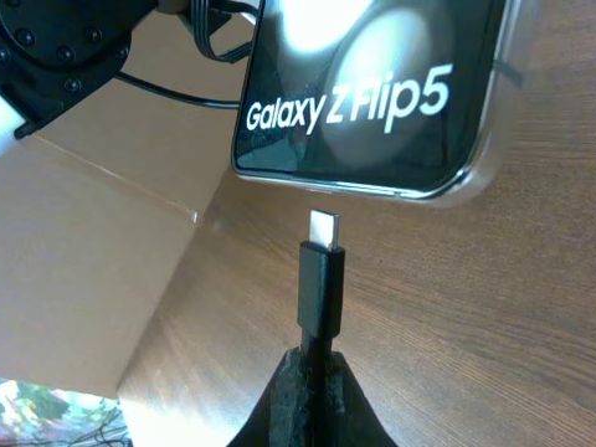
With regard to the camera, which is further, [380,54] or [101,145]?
[101,145]

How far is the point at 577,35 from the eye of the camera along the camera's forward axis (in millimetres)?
361

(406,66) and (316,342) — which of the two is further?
(316,342)

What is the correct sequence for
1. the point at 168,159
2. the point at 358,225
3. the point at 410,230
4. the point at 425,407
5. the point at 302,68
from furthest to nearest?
the point at 168,159
the point at 358,225
the point at 410,230
the point at 425,407
the point at 302,68

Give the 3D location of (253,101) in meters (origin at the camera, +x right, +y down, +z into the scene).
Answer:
(-0.010, -0.029, 0.097)

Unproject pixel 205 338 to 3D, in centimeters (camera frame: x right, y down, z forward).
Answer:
(-14.4, 18.0, 64.1)

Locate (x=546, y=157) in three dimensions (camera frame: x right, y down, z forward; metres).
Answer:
(0.216, -0.057, 0.335)

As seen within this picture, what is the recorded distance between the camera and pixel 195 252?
0.814 m

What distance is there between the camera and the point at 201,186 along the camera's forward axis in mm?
853

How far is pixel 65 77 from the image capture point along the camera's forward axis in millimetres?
173

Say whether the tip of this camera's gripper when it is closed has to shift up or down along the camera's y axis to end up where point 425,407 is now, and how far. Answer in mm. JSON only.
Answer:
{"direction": "down", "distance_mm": 117}

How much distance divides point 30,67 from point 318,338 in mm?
162

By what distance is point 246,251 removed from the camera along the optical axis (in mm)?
662

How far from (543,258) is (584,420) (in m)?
0.114

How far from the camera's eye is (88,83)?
17.8 centimetres

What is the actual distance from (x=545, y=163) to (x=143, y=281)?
739mm

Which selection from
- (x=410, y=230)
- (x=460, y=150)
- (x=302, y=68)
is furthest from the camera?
(x=410, y=230)

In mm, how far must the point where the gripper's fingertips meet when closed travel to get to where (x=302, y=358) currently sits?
11

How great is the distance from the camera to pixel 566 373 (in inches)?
10.18

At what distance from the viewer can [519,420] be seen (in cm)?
26.9

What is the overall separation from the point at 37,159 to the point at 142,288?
299 millimetres

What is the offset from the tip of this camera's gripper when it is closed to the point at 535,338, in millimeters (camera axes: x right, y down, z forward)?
(168, 49, 187)

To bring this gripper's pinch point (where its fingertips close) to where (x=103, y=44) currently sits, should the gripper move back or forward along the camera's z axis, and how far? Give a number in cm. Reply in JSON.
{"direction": "forward", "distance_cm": 7.8}

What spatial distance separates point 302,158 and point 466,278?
1.016ft

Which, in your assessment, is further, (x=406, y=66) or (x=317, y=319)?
(x=317, y=319)

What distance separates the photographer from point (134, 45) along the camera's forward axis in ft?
2.359

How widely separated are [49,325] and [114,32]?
29.32 inches
